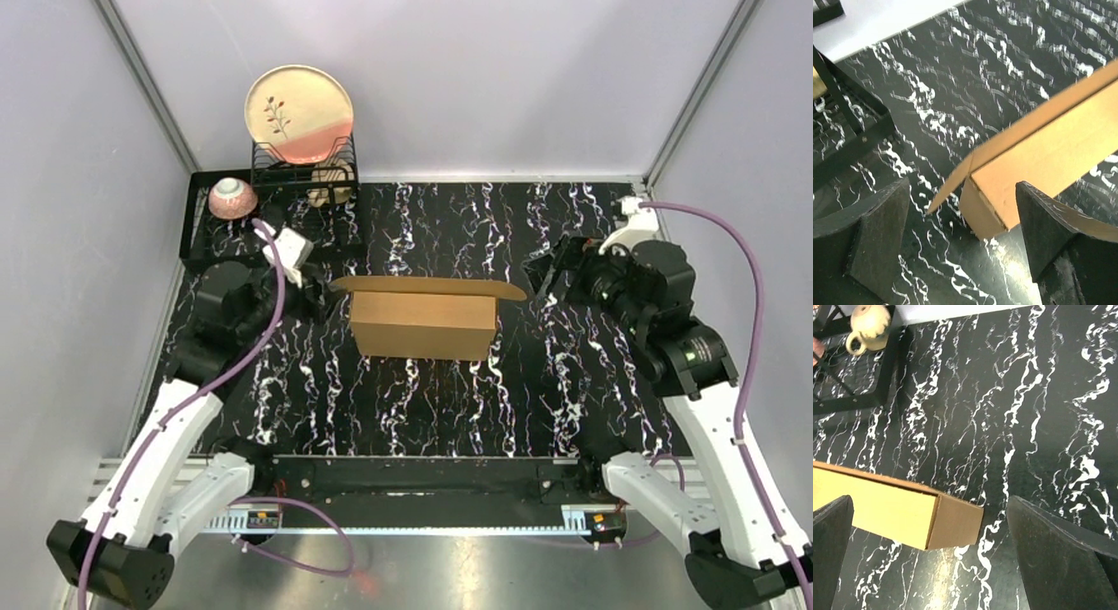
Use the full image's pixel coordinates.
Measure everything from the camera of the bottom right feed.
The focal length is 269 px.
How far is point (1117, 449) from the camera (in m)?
0.406
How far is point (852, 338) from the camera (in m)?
0.650
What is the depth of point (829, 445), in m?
0.669
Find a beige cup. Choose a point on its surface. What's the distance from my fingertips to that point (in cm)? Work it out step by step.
Where the fingertips would meet: at (928, 501), depth ~ 14.9 cm
Beige cup: at (868, 320), depth ~ 62.7 cm
Forward = object depth - fingertip depth = 62.7 - 14.9 = 47.8 cm
Right of the fingertips ~ -14.9 cm
Down from the fingertips ~ -36.5 cm
Straight-line distance = sqrt(forward**2 + right**2 + down**2) = sqrt(47.8**2 + (-14.9)**2 + (-36.5)**2) = 62.0 cm
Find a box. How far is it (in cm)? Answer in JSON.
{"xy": [881, 508], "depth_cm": 32.1}
